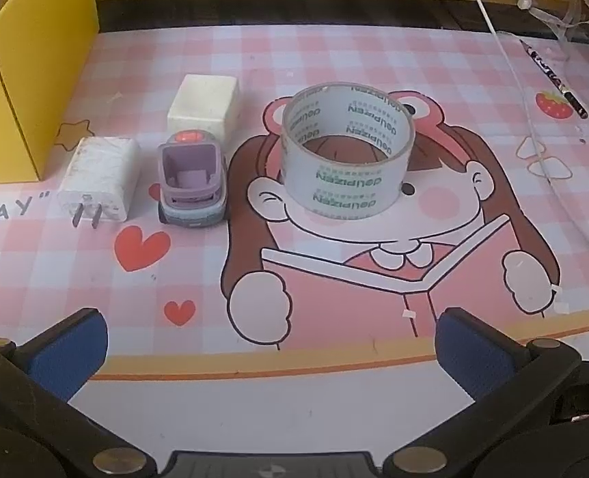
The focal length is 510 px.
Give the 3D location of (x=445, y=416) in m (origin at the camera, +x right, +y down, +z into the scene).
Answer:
(0.075, 0.089, 0.235)

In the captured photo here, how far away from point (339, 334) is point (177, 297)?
0.089 m

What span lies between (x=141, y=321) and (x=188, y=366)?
0.037 meters

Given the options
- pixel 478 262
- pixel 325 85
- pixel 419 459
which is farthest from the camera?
pixel 325 85

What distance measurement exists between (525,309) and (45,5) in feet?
1.229

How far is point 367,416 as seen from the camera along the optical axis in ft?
0.771

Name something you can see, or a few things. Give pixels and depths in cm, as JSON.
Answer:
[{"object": "white block", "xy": [206, 106], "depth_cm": 33.0}, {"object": "small toy car", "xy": [192, 191], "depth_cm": 27.6}, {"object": "white charger plug", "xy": [100, 179], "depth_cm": 28.7}]

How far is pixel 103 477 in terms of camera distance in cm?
5.4

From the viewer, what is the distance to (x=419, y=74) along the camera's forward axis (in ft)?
1.357

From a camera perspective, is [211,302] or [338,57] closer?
[211,302]

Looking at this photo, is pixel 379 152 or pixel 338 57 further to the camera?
pixel 338 57

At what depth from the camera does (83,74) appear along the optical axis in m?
0.398

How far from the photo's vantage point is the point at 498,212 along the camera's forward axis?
319 millimetres

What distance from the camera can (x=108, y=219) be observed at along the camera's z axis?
301 mm

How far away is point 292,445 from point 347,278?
0.328 ft

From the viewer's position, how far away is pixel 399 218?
0.313m

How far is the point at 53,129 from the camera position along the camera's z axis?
0.339 m

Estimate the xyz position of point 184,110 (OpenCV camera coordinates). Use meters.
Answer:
(-0.073, -0.084, 0.325)
